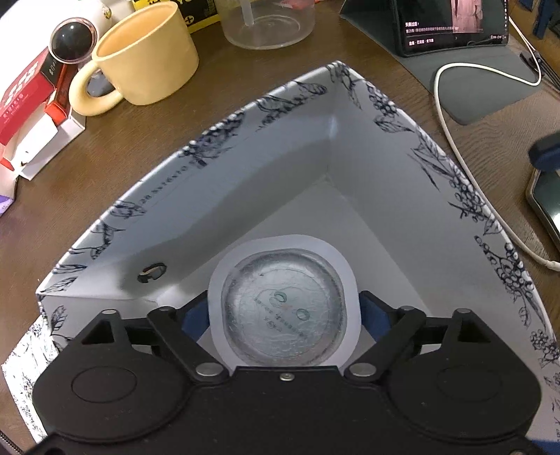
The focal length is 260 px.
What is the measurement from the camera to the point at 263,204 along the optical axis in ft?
0.504

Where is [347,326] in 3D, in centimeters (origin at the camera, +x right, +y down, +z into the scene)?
(2.8, 4.4, 11.2)

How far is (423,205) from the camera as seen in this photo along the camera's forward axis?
0.330 feet

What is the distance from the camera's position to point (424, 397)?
0.145 feet

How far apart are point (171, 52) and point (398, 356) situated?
259 millimetres

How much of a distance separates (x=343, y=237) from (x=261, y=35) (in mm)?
202

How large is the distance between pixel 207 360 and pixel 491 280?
107mm

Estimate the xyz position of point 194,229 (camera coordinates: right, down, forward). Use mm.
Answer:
(-46, -1, 125)

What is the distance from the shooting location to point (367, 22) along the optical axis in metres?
0.214

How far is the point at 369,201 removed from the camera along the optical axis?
0.479 feet

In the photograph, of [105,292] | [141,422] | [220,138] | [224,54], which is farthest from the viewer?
[224,54]

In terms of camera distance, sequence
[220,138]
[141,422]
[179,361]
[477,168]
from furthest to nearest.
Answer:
[477,168], [220,138], [179,361], [141,422]

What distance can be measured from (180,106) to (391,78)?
197mm

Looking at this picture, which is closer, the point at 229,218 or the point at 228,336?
the point at 228,336

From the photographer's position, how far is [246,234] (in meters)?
0.171

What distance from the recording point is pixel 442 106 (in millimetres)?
192

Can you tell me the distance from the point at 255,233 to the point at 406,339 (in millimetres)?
119

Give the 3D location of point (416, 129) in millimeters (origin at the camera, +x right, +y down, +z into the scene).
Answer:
(44, -34, 77)

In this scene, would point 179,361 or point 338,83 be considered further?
point 338,83

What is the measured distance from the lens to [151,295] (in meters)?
0.155

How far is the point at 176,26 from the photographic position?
159 millimetres

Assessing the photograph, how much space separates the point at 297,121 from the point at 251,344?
0.336 ft
